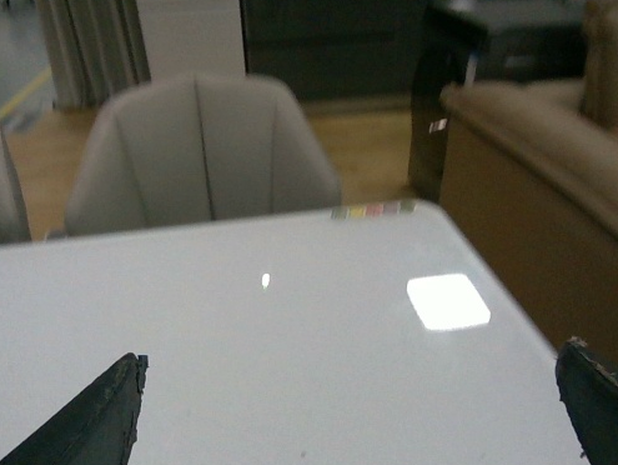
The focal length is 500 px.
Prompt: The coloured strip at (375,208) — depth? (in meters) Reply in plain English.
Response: Depth: 0.869 meters.

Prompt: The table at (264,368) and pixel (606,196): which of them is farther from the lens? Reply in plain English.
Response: Pixel (606,196) is the more distant one.

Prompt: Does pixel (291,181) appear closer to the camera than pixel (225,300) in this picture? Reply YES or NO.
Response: NO

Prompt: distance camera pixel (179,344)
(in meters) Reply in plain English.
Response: 0.587 meters from the camera.

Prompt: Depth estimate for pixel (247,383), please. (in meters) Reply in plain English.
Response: Estimated at 0.536 meters.

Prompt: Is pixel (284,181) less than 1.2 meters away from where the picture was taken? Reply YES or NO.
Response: YES

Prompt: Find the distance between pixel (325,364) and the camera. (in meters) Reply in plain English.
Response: Pixel (325,364) sits about 0.560 meters away.

